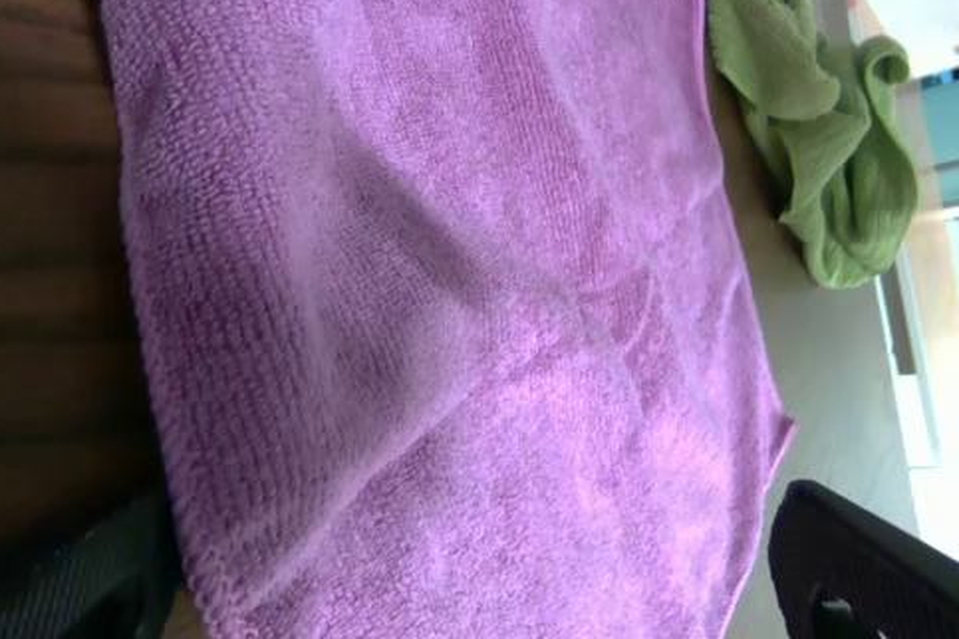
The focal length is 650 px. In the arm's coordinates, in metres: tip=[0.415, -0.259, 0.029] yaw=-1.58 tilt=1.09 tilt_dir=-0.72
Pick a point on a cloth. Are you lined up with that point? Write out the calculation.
Cloth: pixel (473, 423)
Going straight down, the gripper lands at: (347, 503)
Gap right in the picture ≈ 0.046 m
Gap up in the picture ≈ 0.016 m
Picture right, in the arm's axes = (cos(yaw), sin(yaw)) = (cos(-1.58), sin(-1.58)) = (-0.009, -1.000)
Picture up, in the arm's axes = (-sin(yaw), cos(yaw)) = (1.000, -0.009)
Move = gap right × picture right + gap up × picture up = 0.046 × (-0.009, -1.000) + 0.016 × (1.000, -0.009) = (0.016, -0.046) m
Target = tip + move = (0.415, -0.259) + (0.016, -0.046) = (0.431, -0.305) m
Distance to move = √(0.016² + (-0.046)²) = 0.049 m
Lined up (within 0.02 m)? 0.049 ≥ 0.02, so no
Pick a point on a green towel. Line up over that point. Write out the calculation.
Green towel: pixel (813, 84)
Going straight down, the gripper lands at: (347, 503)
Gap right in the picture ≈ 0.281 m
Gap up in the picture ≈ 0.212 m
Picture right, in the arm's axes = (cos(yaw), sin(yaw)) = (cos(-1.58), sin(-1.58)) = (-0.009, -1.000)
Picture up, in the arm's axes = (-sin(yaw), cos(yaw)) = (1.000, -0.009)
Move = gap right × picture right + gap up × picture up = 0.281 × (-0.009, -1.000) + 0.212 × (1.000, -0.009) = (0.209, -0.283) m
Target = tip + move = (0.415, -0.259) + (0.209, -0.283) = (0.624, -0.542) m
Distance to move = √(0.209² + (-0.283)²) = 0.352 m
Lined up before the move (within 0.02 m)? 0.352 ≥ 0.02, so no
